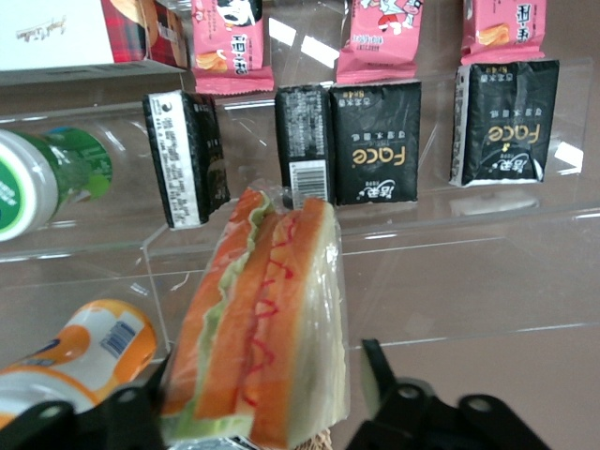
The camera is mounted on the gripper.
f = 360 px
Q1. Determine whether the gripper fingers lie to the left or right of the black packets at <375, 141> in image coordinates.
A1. left

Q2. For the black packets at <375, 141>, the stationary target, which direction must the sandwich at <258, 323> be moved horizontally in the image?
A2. right

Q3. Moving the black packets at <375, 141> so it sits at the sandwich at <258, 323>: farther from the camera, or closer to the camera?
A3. closer

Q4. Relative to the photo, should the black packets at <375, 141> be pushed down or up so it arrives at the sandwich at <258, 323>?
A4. down

